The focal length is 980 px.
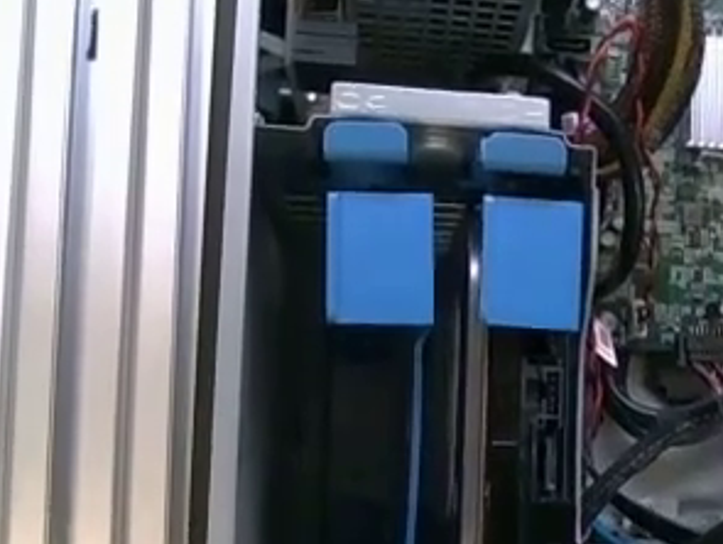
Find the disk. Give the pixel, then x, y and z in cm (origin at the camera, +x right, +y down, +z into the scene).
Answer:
(530, 464), at (3.3, 3.8, 18.9)

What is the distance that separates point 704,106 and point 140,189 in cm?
20.1

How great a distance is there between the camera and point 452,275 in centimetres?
20.7

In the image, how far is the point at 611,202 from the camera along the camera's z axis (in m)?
0.291

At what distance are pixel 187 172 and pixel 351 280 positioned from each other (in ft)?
0.611

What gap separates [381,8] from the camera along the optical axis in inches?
10.93

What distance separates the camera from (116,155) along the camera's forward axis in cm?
36.4

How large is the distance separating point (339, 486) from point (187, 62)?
163 mm

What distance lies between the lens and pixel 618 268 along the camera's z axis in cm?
27.6

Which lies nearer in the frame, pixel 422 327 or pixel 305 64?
pixel 422 327

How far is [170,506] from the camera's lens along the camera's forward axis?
337 millimetres

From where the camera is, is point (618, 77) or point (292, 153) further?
point (618, 77)

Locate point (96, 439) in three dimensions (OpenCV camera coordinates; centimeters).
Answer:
(-9.0, 5.8, 34.2)

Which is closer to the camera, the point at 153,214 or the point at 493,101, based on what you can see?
the point at 493,101

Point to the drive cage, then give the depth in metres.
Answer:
(444, 464), 0.209 metres

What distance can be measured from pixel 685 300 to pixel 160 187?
0.621 feet

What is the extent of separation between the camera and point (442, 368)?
0.688 ft

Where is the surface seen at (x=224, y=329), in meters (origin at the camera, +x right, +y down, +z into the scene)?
(-0.024, 0.011, 0.177)

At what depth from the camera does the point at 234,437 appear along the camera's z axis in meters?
0.176
